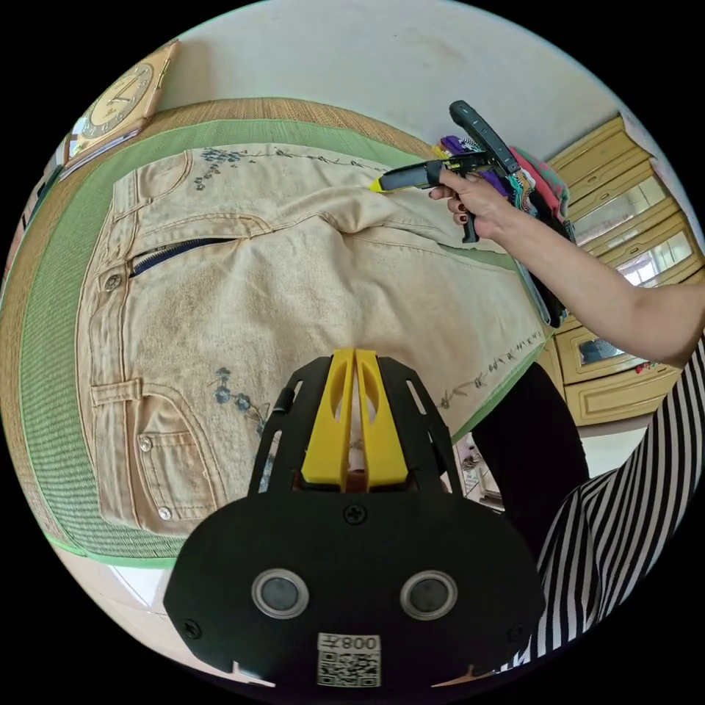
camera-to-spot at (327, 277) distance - 220 mm.
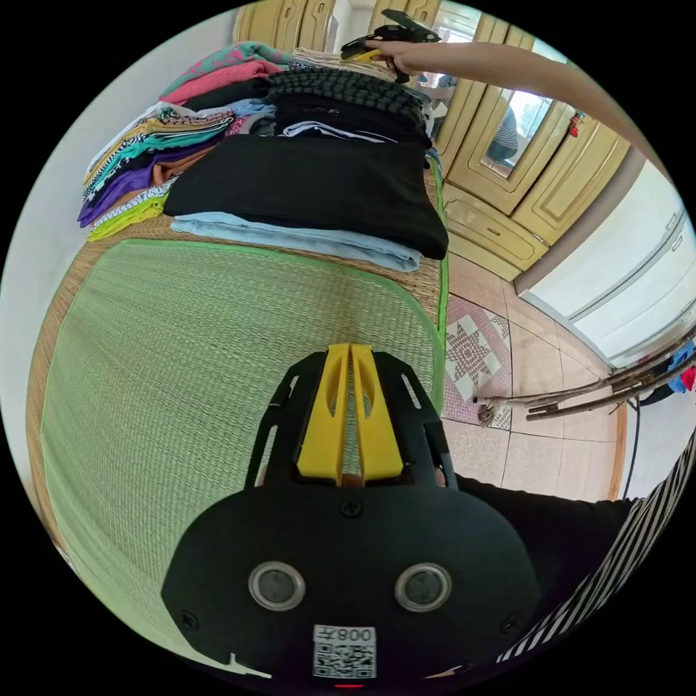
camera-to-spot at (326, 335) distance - 144 mm.
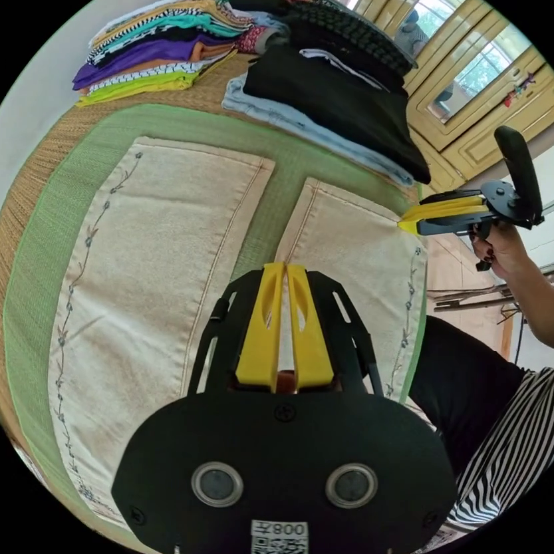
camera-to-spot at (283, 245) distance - 179 mm.
